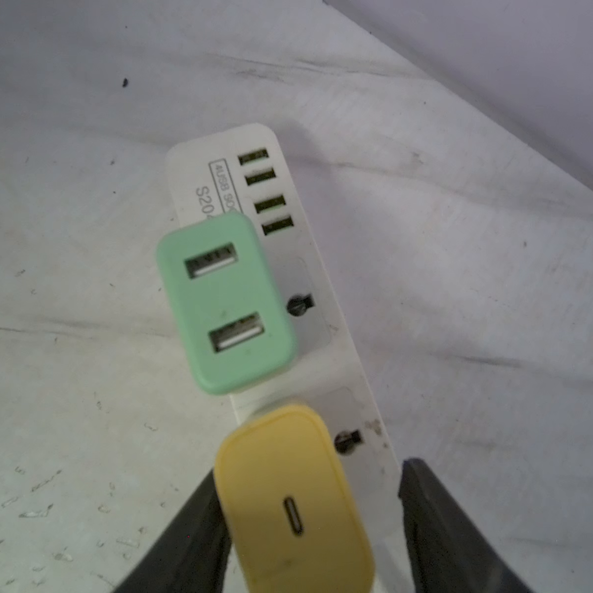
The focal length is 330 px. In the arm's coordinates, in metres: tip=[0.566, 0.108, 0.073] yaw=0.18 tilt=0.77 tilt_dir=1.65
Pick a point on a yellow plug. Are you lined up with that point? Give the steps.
Yellow plug: pixel (293, 493)
Where the gripper would land if lowered straight down: (318, 482)
Offset right in the picture ≈ -0.008 m
Offset up in the picture ≈ 0.001 m
Picture right, in the arm's axes = (cos(yaw), sin(yaw)) = (cos(0.18), sin(0.18)) = (0.984, 0.179)
Picture up, in the arm's axes = (-sin(yaw), cos(yaw)) = (-0.179, 0.984)
Move = offset right · picture right + offset up · picture up = -0.008 · (0.984, 0.179) + 0.001 · (-0.179, 0.984) = (-0.008, 0.000) m
New position = tip + move = (0.566, 0.108) + (-0.008, 0.000) = (0.558, 0.108) m
Distance to move = √((-0.008)² + 0.000²) = 0.008 m
Lined up (within 0.02 m)? 0.008 < 0.02, so yes
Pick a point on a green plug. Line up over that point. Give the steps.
Green plug: pixel (224, 303)
Where the gripper would land if lowered straight down: (318, 482)
Offset right in the picture ≈ -0.027 m
Offset up in the picture ≈ 0.042 m
Picture right, in the arm's axes = (cos(yaw), sin(yaw)) = (cos(0.18), sin(0.18)) = (0.984, 0.179)
Picture up, in the arm's axes = (-sin(yaw), cos(yaw)) = (-0.179, 0.984)
Move = offset right · picture right + offset up · picture up = -0.027 · (0.984, 0.179) + 0.042 · (-0.179, 0.984) = (-0.034, 0.036) m
New position = tip + move = (0.566, 0.108) + (-0.034, 0.036) = (0.532, 0.144) m
Distance to move = √((-0.034)² + 0.036²) = 0.050 m
Lined up to begin with (within 0.02 m)? 0.050 ≥ 0.02, so no
